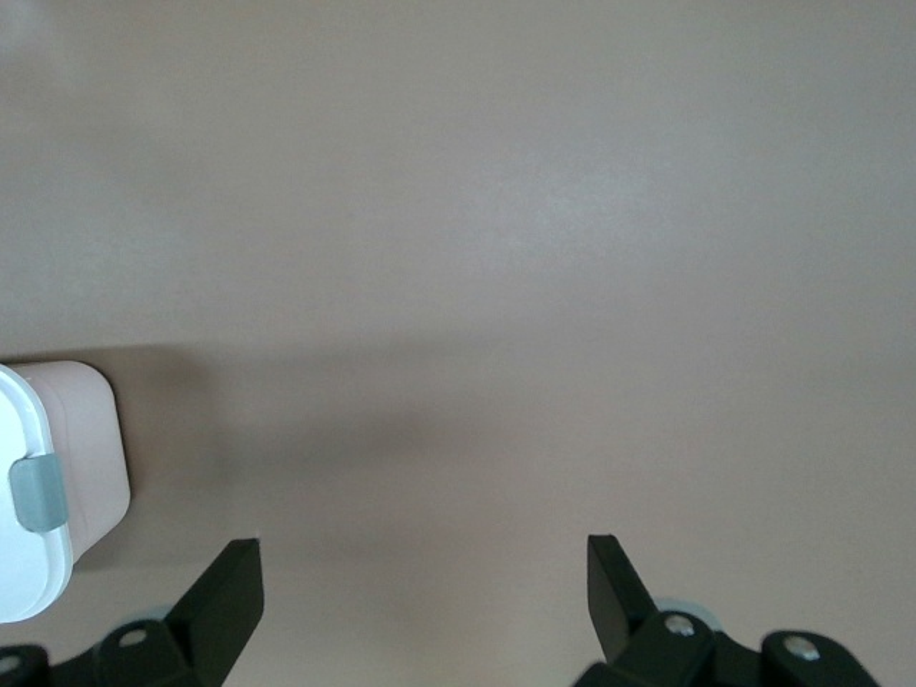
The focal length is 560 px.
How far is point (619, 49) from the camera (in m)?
0.538
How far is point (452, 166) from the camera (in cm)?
56.1
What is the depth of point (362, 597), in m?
0.635
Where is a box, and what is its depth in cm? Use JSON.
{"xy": [43, 487], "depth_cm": 47.0}
